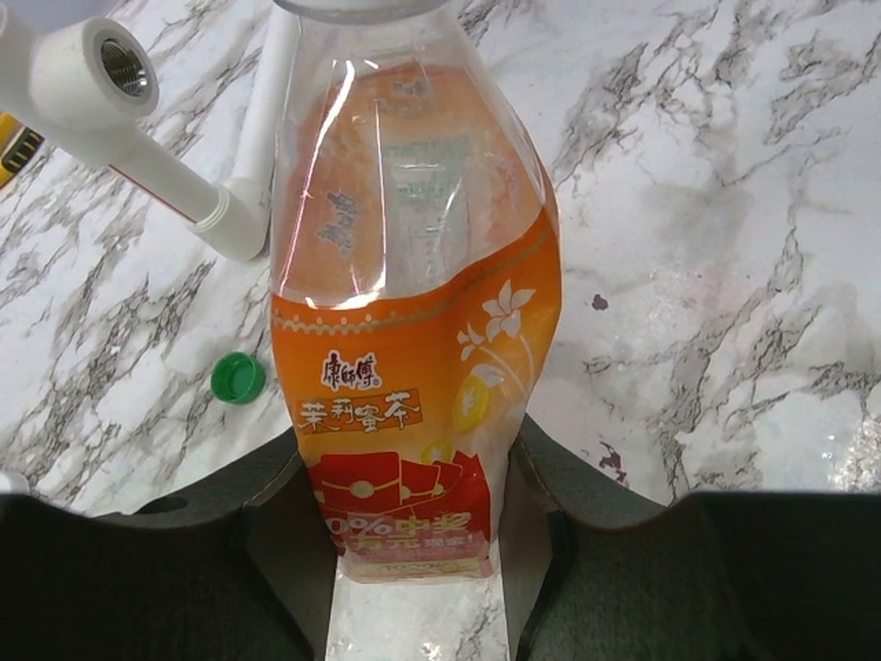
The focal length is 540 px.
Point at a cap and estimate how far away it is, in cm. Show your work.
Pixel: (237, 378)
Edge pixels: (227, 401), (249, 355)
Apparent span = √((249 − 227)² + (401 − 355)²) = 51 px
Actual span ≈ 3.0 cm
Distance from the camera = focal length × actual span / apparent span = 540 × 3.0 / 51 = 31.8 cm
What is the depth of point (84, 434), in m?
0.352
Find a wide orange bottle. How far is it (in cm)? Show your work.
Pixel: (417, 237)
Edge pixels: (273, 290), (560, 290)
Apparent span = 560 − 273 = 287 px
Actual span ≈ 5.2 cm
Distance from the camera = focal length × actual span / apparent span = 540 × 5.2 / 287 = 9.8 cm
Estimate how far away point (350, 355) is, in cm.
9.0
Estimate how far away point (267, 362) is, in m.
0.326
